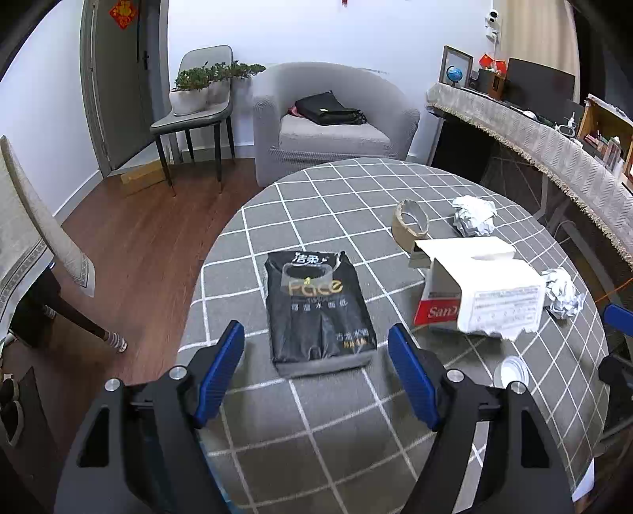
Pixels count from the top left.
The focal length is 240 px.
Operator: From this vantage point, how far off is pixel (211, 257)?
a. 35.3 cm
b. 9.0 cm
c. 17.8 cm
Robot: c.
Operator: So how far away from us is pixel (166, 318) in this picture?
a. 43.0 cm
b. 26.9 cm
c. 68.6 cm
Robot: c.
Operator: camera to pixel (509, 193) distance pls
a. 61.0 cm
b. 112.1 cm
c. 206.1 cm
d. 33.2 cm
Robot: b.
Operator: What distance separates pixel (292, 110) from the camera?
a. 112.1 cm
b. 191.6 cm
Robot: a.
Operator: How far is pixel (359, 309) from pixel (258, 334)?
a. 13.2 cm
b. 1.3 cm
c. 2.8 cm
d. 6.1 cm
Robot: d.
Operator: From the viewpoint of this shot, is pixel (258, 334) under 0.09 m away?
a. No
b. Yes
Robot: a.
